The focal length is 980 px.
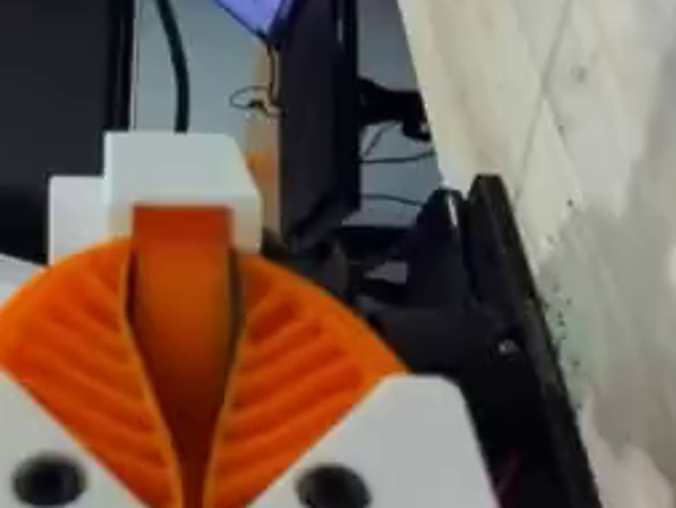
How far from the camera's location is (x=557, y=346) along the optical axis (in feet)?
1.31

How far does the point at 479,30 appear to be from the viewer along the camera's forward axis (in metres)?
0.48

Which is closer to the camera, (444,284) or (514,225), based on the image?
(514,225)

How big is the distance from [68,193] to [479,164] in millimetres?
256

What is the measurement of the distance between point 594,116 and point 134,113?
1676 mm

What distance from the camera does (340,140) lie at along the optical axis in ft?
2.36

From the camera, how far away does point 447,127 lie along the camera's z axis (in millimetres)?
519

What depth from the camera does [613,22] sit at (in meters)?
0.35

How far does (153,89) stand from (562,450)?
67.49 inches

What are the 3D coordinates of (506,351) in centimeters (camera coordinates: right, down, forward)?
(6.3, 3.7, 39.6)

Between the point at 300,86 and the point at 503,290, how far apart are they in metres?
0.47

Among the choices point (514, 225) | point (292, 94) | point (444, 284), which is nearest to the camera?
point (514, 225)

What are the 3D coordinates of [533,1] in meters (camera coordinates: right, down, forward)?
(0.079, -0.105, 0.419)

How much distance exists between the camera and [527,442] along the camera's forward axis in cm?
39.6

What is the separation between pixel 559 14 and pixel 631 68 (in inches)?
2.39

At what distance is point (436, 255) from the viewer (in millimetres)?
514

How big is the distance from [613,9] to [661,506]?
16.5cm

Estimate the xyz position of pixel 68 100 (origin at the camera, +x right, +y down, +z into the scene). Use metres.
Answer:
(-0.541, -0.310, 1.903)

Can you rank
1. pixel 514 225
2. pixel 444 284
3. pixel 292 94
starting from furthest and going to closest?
pixel 292 94, pixel 444 284, pixel 514 225

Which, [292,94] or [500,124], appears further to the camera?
[292,94]

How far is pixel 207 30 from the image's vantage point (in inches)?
79.14

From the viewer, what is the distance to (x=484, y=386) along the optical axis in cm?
38.8
